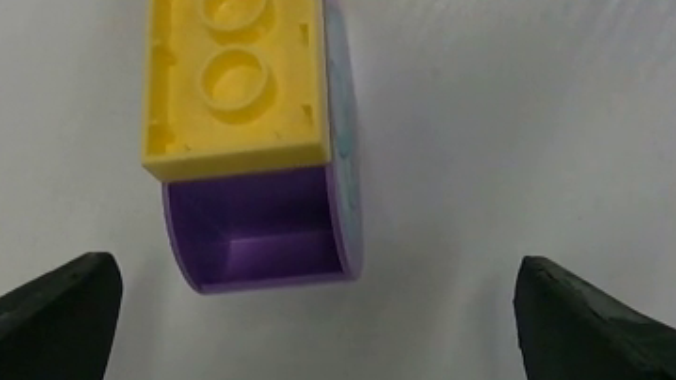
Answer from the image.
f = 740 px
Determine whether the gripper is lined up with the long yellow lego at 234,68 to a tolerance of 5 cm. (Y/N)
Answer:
Y
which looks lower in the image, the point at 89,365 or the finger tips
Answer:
the point at 89,365
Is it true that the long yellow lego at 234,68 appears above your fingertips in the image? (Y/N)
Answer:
Y
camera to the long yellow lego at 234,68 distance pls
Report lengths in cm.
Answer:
13.5
